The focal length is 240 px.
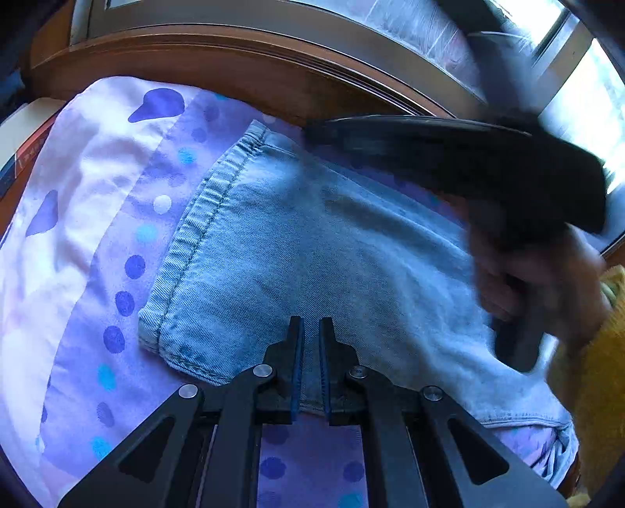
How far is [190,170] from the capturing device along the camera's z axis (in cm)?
13.9

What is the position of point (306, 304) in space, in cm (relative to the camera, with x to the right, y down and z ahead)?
(-0.3, 2.3, 13.5)

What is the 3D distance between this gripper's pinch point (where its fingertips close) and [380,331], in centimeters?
4.5

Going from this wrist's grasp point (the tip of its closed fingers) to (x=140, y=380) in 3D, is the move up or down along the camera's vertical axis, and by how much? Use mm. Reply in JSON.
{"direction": "down", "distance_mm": 26}

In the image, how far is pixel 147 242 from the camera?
0.383 ft

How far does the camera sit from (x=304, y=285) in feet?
0.452

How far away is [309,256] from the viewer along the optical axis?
0.472 feet

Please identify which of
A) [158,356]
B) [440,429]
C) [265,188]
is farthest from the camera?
[265,188]

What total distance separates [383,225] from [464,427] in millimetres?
140

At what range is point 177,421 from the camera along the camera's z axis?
0.051 meters

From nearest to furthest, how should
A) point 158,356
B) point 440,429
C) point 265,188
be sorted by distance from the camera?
point 440,429, point 158,356, point 265,188

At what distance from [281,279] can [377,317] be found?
0.210 ft

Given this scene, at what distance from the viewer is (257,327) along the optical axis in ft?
0.396

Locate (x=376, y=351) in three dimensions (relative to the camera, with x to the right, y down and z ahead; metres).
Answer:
(0.040, 0.054, 0.139)

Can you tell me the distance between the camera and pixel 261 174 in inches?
5.93

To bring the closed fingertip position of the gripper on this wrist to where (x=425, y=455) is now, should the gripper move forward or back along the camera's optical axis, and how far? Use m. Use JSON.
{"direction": "back", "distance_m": 0.082}

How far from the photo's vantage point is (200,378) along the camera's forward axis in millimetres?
102

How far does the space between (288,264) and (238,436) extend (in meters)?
0.101

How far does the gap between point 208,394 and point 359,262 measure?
11.5 centimetres

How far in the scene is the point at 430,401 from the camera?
2.40 inches

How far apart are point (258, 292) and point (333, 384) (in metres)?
0.068

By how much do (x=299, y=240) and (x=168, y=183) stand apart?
3.77 inches

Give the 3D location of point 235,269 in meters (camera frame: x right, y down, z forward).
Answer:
(-0.041, 0.003, 0.126)

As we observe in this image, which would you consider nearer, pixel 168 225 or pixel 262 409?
pixel 262 409

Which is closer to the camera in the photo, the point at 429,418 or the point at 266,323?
the point at 429,418

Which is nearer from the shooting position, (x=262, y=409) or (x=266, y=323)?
(x=262, y=409)

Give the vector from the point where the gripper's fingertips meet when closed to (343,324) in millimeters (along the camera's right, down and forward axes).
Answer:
(19, 1, 7)
